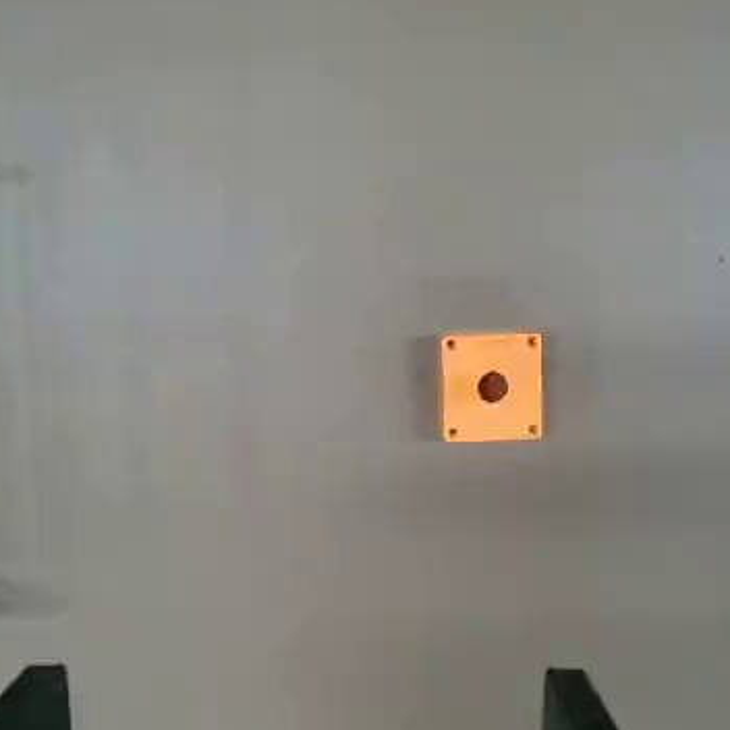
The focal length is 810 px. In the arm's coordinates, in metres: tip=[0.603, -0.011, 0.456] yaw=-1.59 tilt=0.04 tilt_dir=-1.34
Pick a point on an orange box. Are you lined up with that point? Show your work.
Orange box: pixel (490, 372)
Where the gripper would land: (329, 416)
Error right in the image ≈ 0.115 m
Error up in the image ≈ 0.034 m
Image right, in the arm's axes = (cos(yaw), sin(yaw)) = (cos(-1.59), sin(-1.59)) = (-0.019, -1.000)
Image up, in the arm's axes = (-sin(yaw), cos(yaw)) = (1.000, -0.019)
Move = error right × image right + error up × image up = 0.115 × (-0.019, -1.000) + 0.034 × (1.000, -0.019) = (0.032, -0.116) m
New position = tip + move = (0.603, -0.011) + (0.032, -0.116) = (0.635, -0.127) m
Distance to move = √(0.032² + (-0.116)²) = 0.120 m
Lined up (within 0.02 m)? 0.120 ≥ 0.02, so no
